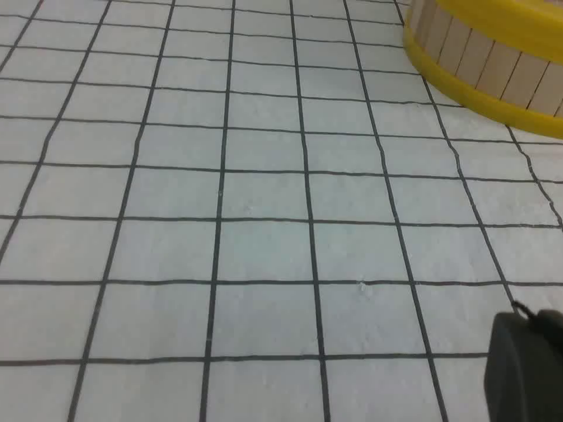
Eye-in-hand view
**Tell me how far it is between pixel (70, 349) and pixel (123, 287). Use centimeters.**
~3 cm

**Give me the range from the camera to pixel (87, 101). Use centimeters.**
~34 cm

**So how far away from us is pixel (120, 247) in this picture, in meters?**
~0.26 m

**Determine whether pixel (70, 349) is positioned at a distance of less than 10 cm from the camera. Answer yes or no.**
no

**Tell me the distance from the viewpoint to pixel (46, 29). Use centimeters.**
~39 cm

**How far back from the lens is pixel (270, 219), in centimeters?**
~28 cm

